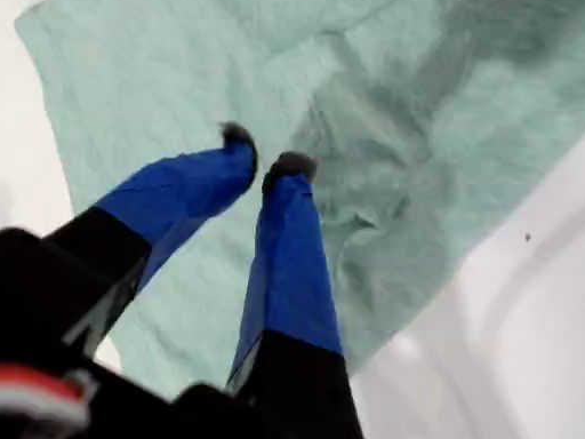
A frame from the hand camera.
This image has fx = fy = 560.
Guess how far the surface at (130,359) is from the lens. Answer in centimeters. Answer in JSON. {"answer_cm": 41.7}
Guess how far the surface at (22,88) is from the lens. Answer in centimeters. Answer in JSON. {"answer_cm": 44.1}
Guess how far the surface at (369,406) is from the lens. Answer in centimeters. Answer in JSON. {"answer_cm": 35.8}
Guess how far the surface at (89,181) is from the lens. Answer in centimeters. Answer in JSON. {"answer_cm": 42.0}
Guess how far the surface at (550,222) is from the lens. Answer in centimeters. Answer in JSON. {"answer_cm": 27.5}
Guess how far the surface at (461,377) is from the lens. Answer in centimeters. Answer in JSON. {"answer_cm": 33.3}
